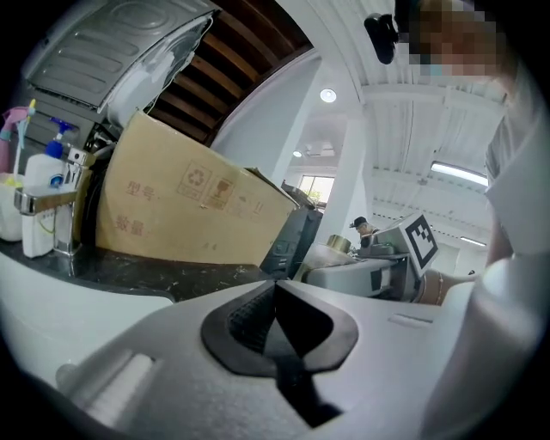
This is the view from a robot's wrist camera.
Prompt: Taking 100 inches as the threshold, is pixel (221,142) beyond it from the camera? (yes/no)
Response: no

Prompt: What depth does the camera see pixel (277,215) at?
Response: approx. 44.5 centimeters

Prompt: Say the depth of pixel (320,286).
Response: approx. 10.5 centimeters

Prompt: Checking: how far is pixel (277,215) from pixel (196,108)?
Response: approx. 200.4 centimeters

